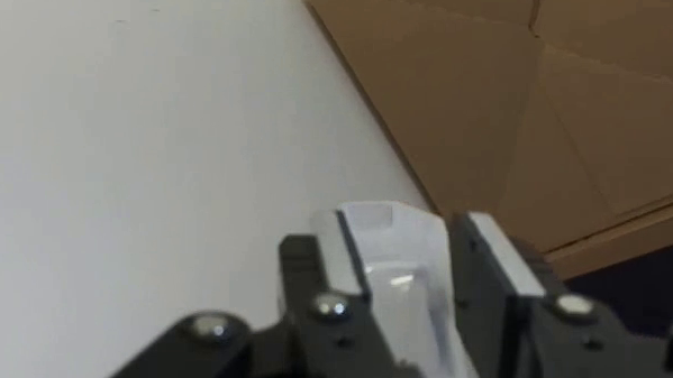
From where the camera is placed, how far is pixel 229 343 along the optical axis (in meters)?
0.115

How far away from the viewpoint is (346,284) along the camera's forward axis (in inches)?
5.44

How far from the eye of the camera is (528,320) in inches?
5.38

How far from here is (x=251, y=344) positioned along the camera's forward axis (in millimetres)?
118

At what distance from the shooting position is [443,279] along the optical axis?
184 mm

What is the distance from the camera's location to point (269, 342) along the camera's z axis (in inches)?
4.97

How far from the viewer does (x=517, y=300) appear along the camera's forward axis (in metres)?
0.140

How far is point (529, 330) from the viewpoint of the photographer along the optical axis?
5.30 inches

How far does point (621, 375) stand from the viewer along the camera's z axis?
111 millimetres
